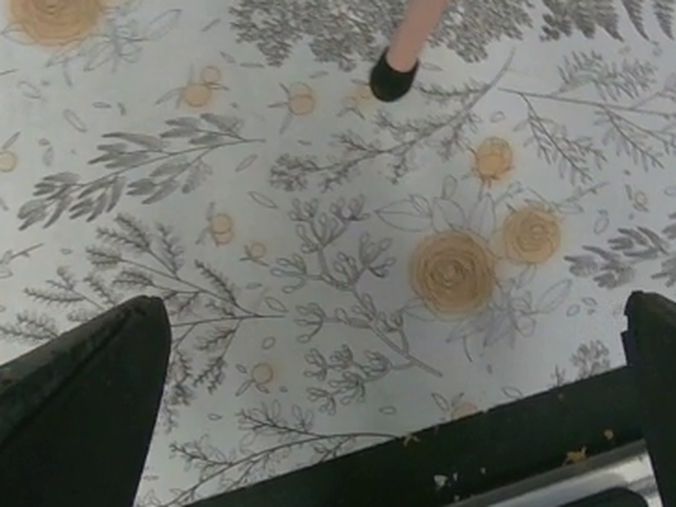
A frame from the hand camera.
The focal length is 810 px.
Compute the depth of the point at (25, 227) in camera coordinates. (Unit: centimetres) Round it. It's about 37 centimetres away.
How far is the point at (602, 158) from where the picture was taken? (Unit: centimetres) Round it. 37 centimetres, roughly.
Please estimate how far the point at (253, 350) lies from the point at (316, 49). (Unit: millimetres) Close to 141 millimetres.
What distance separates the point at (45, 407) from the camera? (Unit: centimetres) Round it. Approximately 10 centimetres.
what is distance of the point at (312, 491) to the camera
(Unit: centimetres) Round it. Depth: 37 centimetres.
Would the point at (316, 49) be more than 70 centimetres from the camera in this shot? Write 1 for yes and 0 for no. 0
